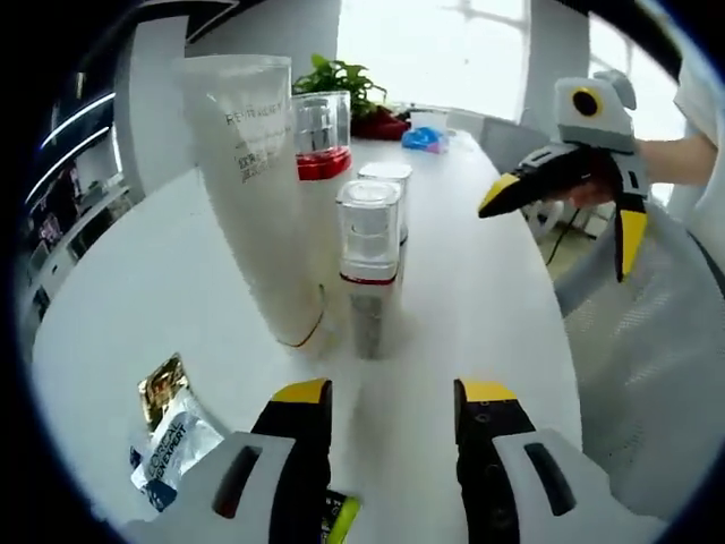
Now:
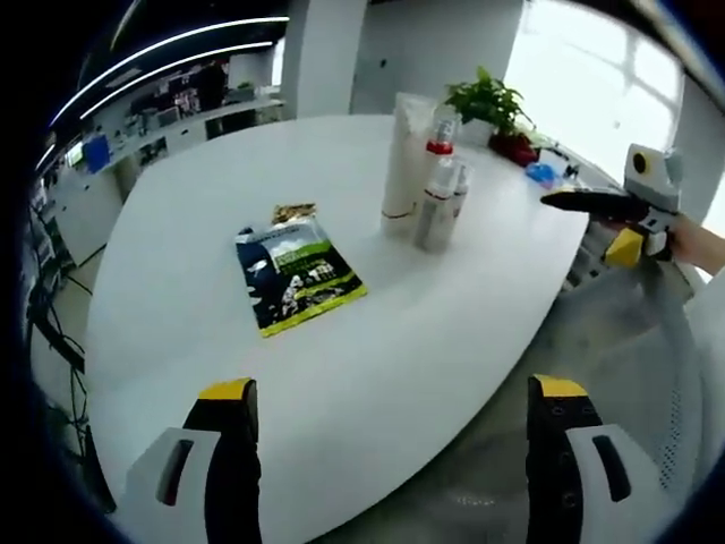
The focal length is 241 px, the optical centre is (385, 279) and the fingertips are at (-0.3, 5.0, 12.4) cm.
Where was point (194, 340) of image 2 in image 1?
out of view
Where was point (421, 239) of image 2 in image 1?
[370, 350]
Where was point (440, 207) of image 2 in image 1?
[387, 298]
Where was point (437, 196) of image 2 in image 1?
[374, 281]
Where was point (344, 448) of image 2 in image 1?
out of view
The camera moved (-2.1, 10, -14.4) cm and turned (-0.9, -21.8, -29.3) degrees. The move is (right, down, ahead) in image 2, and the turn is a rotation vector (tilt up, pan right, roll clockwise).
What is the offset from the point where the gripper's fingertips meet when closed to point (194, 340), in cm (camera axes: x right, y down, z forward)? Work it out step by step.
Same point in image 1: out of view, so can't triangulate
Depth: about 17.6 cm
Right of the camera: about -19.0 cm
Down from the camera: about 6.1 cm
From the fingertips = (right, down, depth) - fingertips = (-19.0, 6.1, 17.6) - (-0.3, 5.0, 12.4) = (-18.7, 1.1, 5.2) cm
Between the fingers? no
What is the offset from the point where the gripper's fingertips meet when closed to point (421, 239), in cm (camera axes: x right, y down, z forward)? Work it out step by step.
Same point in image 1: (370, 350)
Lens distortion: small
Corrected for the turn = (370, 350) rotated by (0.9, 21.8, 29.3) degrees = (426, 354)
Shift in y = 354 - 239 = 115 px
Pixels from centre = 354 - 279 = 75 px
Depth = (focal length * move down - pixels from centre * move ahead) / shift = (241 * 10 - 75 * (-14.4)) / 115 = (2410 - (-1080)) / 115 = 3490 / 115 = 30.3 cm
Right of the camera = (x - centre x) * depth / focal length = (421 - 385) * 30.3 / 241 = 4.5 cm
Down from the camera = (y - centre y) * depth / focal length = (239 - 279) * 30.3 / 241 = -5.0 cm
From the fingertips = (right, down, depth) - fingertips = (4.5, -5.0, 30.3) - (-0.3, 5.0, 12.4) = (4.8, -10.0, 17.9) cm
Between the fingers? no
